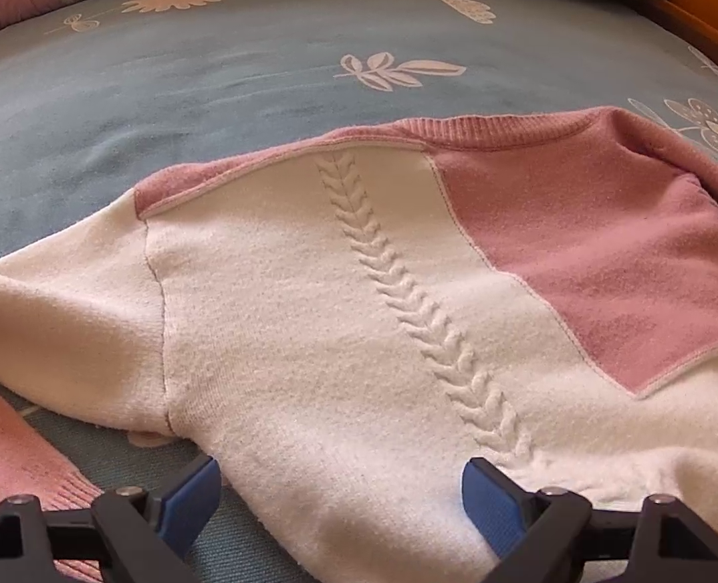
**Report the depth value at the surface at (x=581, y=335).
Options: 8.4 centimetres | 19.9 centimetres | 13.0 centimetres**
19.9 centimetres

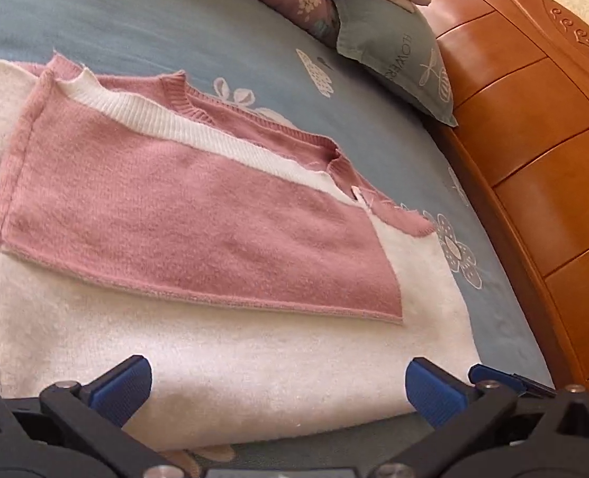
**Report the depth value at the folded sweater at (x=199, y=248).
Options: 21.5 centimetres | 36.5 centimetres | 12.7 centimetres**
21.5 centimetres

